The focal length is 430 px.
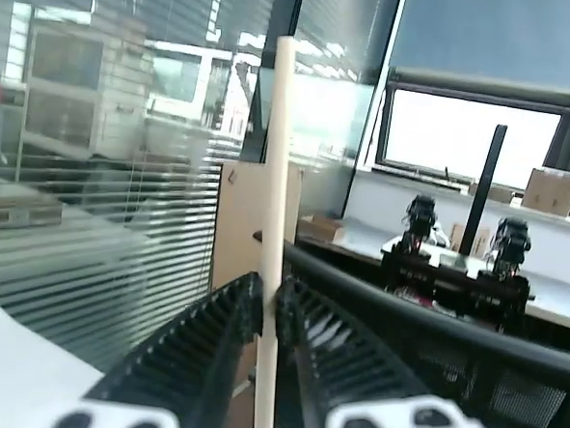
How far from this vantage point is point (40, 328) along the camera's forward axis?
789mm

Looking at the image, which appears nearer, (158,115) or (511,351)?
(511,351)

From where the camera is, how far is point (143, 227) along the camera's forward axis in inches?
37.37

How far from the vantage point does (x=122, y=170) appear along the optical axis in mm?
867

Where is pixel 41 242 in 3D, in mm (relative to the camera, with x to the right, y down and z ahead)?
(-421, 48, 759)

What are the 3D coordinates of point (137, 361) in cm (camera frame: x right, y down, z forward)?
(-3.1, 3.1, 9.1)

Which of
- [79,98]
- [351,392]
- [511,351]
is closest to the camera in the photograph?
[351,392]

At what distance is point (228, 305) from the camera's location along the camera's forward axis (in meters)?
0.116

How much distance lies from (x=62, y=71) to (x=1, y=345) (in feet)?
1.409

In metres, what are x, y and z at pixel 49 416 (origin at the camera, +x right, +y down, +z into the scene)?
(-0.039, 0.034, 0.072)

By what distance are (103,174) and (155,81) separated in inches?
8.45

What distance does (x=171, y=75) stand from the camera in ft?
2.989

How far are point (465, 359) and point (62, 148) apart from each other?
70.0 cm

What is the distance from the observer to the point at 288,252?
24.02 inches

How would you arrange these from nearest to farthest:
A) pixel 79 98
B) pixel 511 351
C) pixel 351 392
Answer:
pixel 351 392 → pixel 511 351 → pixel 79 98

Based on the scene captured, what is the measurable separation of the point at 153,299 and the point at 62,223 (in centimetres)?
32.4

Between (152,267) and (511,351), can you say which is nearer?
(511,351)

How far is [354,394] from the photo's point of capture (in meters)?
0.086

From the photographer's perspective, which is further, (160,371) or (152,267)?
(152,267)

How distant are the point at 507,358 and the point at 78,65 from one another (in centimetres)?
76.6

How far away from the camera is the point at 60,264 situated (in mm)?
799

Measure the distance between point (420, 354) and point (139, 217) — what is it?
64.0cm

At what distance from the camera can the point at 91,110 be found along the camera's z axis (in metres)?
0.778
